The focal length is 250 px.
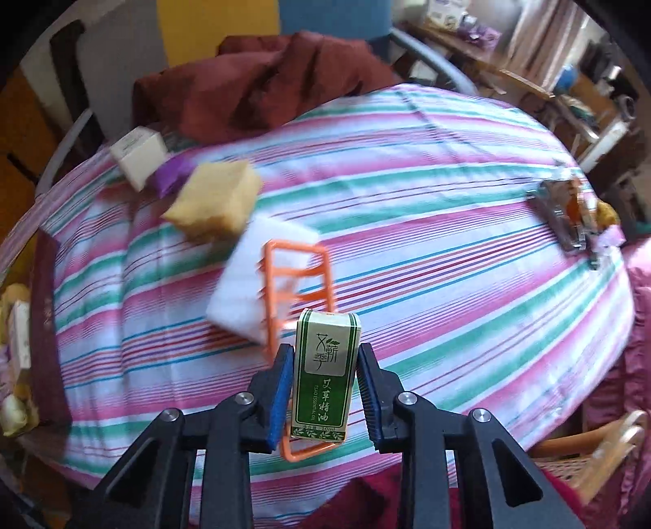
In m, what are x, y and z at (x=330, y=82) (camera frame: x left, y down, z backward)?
(-0.009, -0.261, -0.246)

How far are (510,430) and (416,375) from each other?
0.129m

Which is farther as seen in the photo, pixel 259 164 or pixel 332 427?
pixel 259 164

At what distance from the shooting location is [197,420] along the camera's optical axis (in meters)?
0.069

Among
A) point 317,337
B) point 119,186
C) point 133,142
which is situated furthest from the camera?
point 119,186

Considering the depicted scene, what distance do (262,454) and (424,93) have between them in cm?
53.4

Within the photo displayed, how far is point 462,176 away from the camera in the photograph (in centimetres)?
25.5

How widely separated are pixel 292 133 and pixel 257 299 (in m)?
0.214

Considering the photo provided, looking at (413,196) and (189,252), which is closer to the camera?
(189,252)

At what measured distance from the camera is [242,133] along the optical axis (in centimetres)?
25.8

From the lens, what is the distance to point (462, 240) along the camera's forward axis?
0.225 meters

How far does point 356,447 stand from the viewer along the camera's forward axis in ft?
0.531

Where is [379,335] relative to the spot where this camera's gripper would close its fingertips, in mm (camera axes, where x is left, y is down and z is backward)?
(-43, 3, -64)

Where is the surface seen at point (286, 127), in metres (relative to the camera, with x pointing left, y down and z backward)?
(0.047, -0.199, -0.268)

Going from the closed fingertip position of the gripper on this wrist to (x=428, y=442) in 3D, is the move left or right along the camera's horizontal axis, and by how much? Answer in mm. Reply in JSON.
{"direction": "right", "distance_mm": 28}

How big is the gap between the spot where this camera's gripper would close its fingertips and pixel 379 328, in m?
0.079

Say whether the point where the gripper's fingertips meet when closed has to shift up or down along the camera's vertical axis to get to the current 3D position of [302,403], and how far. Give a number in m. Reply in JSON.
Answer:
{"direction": "down", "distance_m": 0.025}

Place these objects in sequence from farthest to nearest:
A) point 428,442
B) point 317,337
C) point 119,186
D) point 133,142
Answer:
point 119,186 → point 133,142 → point 317,337 → point 428,442

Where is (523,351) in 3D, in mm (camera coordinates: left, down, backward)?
(-200, 67, -186)

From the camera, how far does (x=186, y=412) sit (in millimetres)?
164

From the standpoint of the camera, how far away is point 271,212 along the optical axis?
22.8 centimetres

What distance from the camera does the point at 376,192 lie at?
240mm

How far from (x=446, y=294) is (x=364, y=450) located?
5.86 inches

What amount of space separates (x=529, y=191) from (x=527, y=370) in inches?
10.11

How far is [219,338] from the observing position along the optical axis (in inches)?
7.32

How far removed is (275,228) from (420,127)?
0.846ft

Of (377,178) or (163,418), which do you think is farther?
(377,178)
